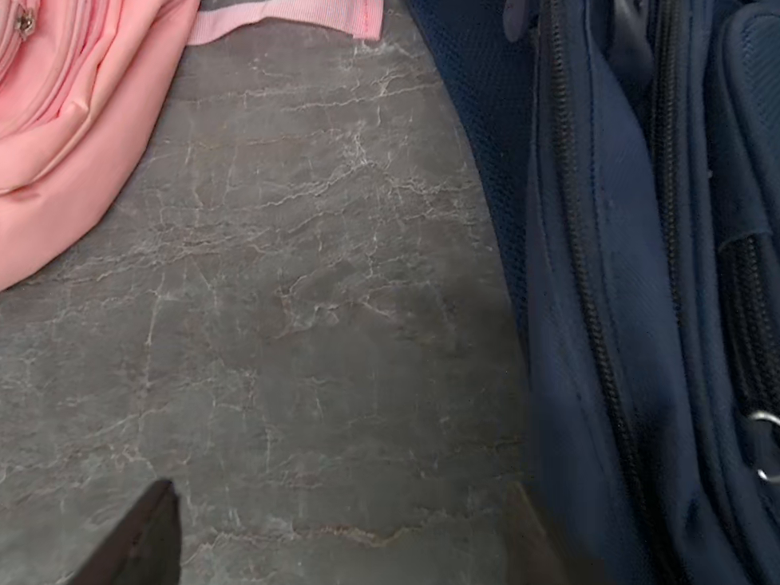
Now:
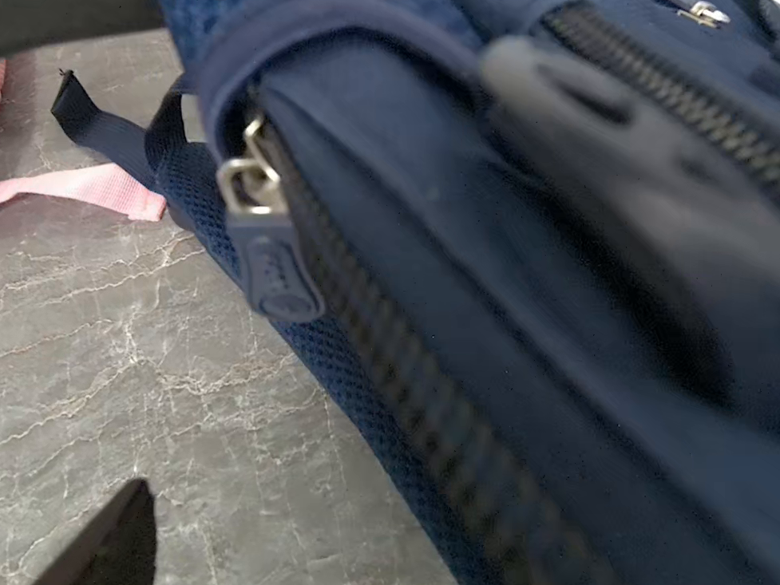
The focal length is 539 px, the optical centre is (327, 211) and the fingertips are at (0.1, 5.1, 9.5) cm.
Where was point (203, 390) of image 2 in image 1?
[424, 191]
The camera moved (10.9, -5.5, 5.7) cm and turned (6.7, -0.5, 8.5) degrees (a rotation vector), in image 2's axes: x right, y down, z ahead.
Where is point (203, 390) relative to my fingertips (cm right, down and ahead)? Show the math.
In image 1: (424, 191)
Lens distortion: small
With the camera's turn undone = (424, 191) rotated by (-6.7, 0.5, -8.5) degrees = (430, 239)
Shift in x = 430 - 203 = 227 px
Pixels from centre = 430 - 327 = 103 px
Depth = (focal length · move right - pixels from centre · move ahead) / shift = (539 · 10.9 - 103 · 5.7) / 227 = (5875.1 - 587.1) / 227 = 5288 / 227 = 23.3 cm
Right of the camera ≈ -5.4 cm
Down from the camera ≈ 7.2 cm
Offset = (right, down, depth) - fingertips = (-5.4, 7.2, 23.3) - (0.1, 5.1, 9.5) = (-5.5, 2.1, 13.8) cm
Would the fingertips close on that exact spot? no
